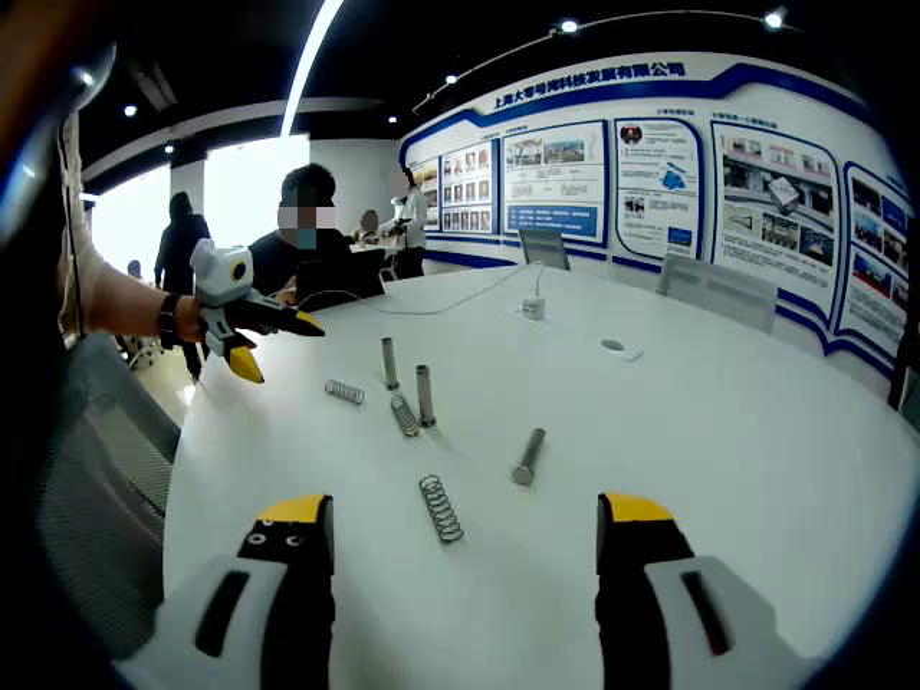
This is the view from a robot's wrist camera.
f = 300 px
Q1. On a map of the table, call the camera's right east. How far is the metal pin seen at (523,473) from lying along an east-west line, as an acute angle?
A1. about 67°

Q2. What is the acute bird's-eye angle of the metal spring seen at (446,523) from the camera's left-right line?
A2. about 69°

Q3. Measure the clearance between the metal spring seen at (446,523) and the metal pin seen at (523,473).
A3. about 0.049 meters

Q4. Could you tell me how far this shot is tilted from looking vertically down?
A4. about 67°

